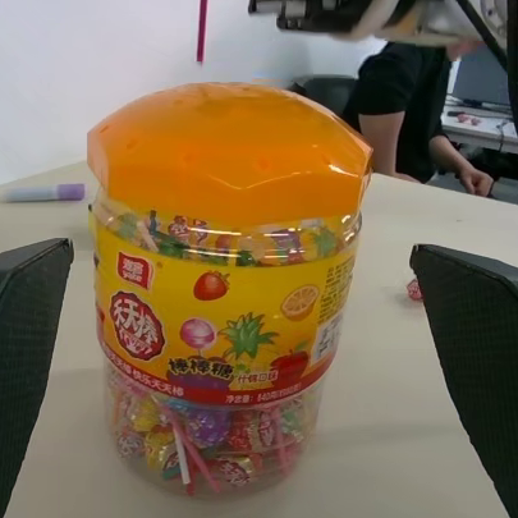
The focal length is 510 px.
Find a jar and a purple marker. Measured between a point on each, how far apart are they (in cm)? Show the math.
Jar: at (227, 219), depth ~ 17.5 cm
Purple marker: at (64, 192), depth ~ 59.3 cm
Difference across the image ~ 18.2 cm
Depth difference = 59.3 - 17.5 = 41.8 cm
Straight-line distance = sqrt(difference across the image**2 + depth difference**2) = sqrt(18.2**2 + 41.8**2) = 45.6 cm
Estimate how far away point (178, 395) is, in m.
0.21
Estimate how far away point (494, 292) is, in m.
0.08
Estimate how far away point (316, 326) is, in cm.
20.2
